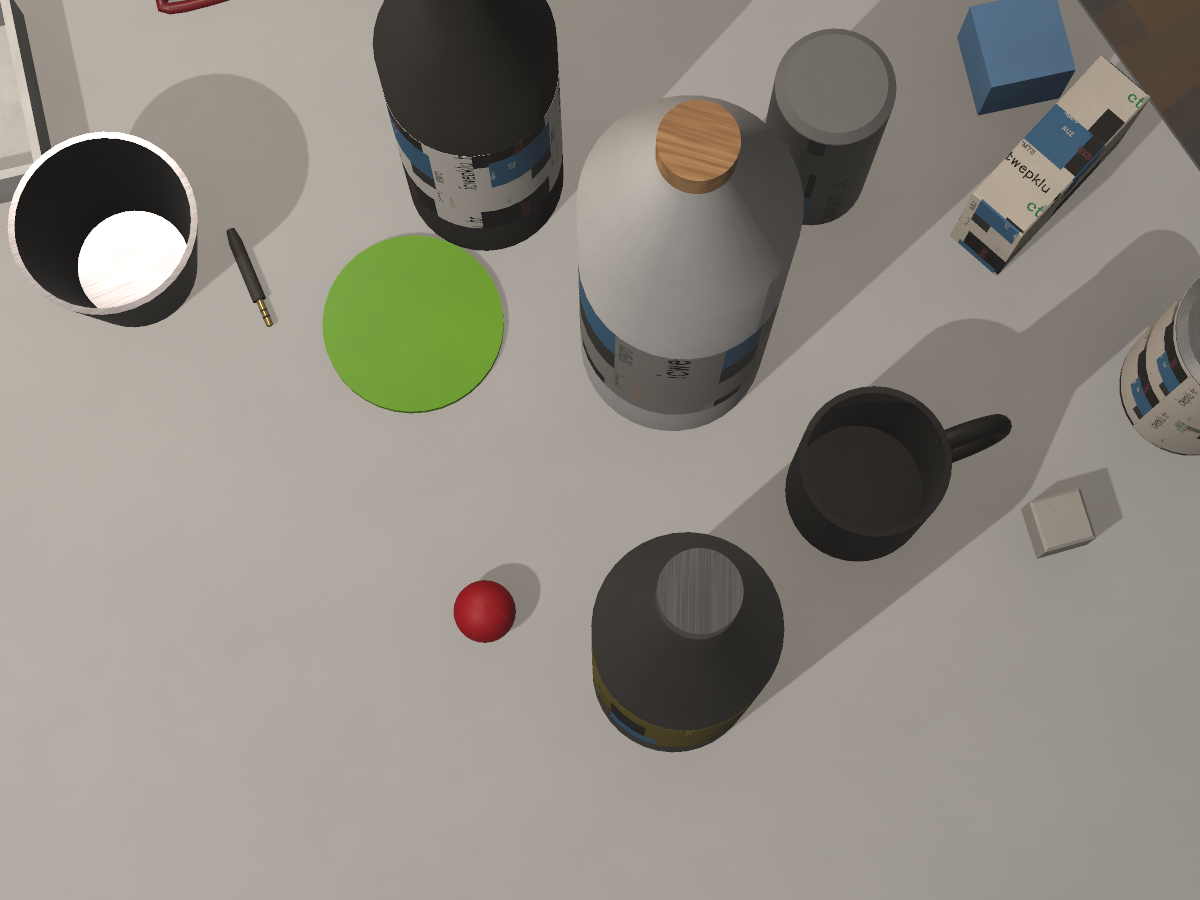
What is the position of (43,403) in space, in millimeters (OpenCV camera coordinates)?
(-267, -22, 1135)

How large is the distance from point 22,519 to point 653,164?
0.421m

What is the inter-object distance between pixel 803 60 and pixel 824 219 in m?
0.129

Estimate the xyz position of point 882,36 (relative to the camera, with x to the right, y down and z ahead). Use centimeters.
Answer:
(14.0, -20.5, 116.9)

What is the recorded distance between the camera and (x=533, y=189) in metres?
1.081

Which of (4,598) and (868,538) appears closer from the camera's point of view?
(868,538)

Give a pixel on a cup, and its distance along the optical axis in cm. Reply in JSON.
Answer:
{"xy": [107, 229], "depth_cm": 114.7}

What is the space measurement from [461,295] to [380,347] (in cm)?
4.6

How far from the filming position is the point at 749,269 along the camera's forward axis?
2.932 ft

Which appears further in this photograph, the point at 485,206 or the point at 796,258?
the point at 796,258

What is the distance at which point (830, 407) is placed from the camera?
105.3 cm

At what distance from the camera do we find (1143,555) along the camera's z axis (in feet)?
3.681

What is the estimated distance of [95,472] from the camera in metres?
1.129

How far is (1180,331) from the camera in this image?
3.344 ft

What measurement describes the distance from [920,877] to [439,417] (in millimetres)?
313

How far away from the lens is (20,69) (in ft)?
3.710

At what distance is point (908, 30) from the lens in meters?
1.170
